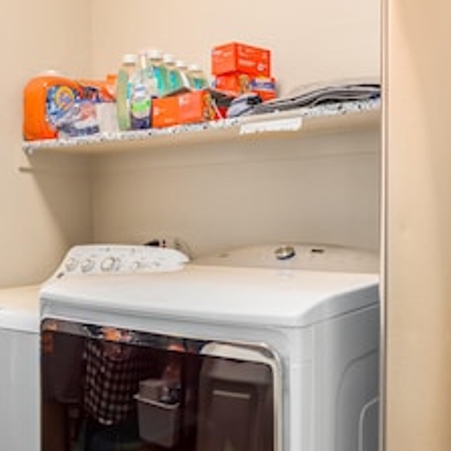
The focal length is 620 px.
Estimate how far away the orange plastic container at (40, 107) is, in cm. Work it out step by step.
Edge pixels: (51, 73), (51, 139)
True size ≈ 24.2 cm
Size in pixels = 139 − 73 = 66 px
Distance from the camera = focal length × true size ÷ size in pixels = 620 × 24.2 ÷ 66 = 227.3 cm
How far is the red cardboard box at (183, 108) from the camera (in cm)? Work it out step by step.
Edge pixels: (151, 112), (212, 104)
True size ≈ 19.0 cm
Size in pixels = √((212 − 151)² + (112 − 104)²) = 62 px
Distance from the camera = focal length × true size ÷ size in pixels = 620 × 19.0 ÷ 62 = 190.0 cm
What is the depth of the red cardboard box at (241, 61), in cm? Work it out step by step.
Edge pixels: (210, 58), (272, 59)
True size ≈ 20.0 cm
Size in pixels = √((272 − 210)² + (59 − 58)²) = 62 px
Distance from the camera = focal length × true size ÷ size in pixels = 620 × 20.0 ÷ 62 = 200.0 cm
